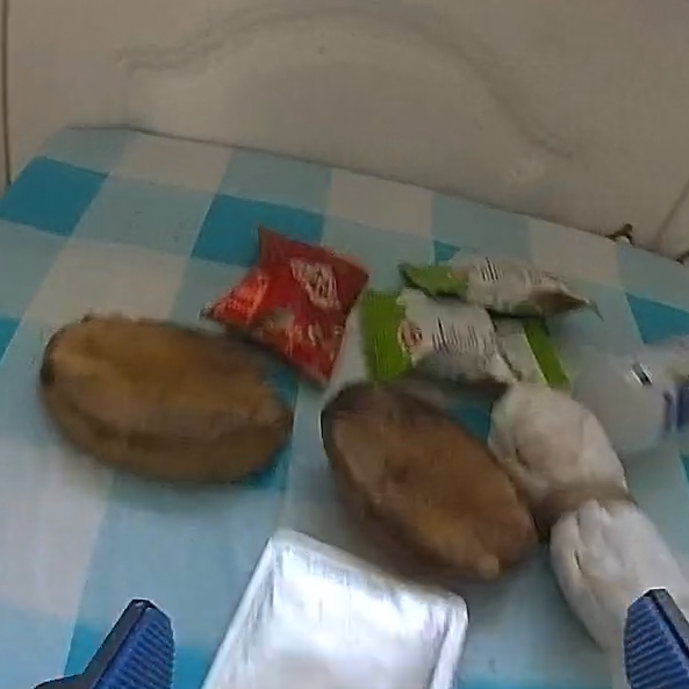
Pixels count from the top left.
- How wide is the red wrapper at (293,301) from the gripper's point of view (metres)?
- 0.045 m wide.
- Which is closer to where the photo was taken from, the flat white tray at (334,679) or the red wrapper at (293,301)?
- The flat white tray is closer to the camera.
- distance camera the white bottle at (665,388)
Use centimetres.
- About 26.1 cm.
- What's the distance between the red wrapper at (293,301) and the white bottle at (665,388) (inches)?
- About 5.8 in, straight-line.
